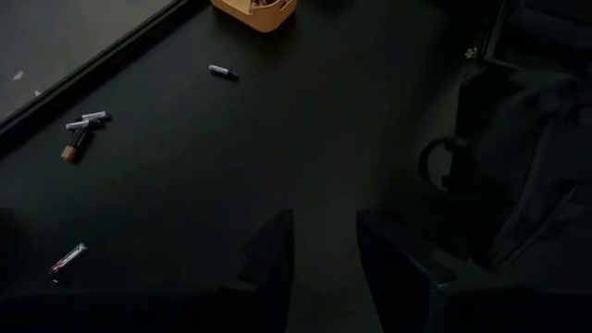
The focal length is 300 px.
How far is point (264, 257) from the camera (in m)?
0.07
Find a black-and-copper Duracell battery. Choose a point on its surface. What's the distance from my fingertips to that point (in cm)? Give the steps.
Where the fingertips would meet: pixel (325, 221), depth ≈ 11.0 cm
Black-and-copper Duracell battery: pixel (80, 133), depth ≈ 40.9 cm
Forward = object depth − fingertip depth = 40.9 − 11.0 = 29.9 cm
Right of the fingertips ≈ -30.9 cm
Down from the fingertips ≈ -6.8 cm
Straight-line distance = √(forward² + right² + down²) = √(29.9² + (-30.9)² + (-6.8)²) = 43.5 cm
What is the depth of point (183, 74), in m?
0.46
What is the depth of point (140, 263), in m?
0.35
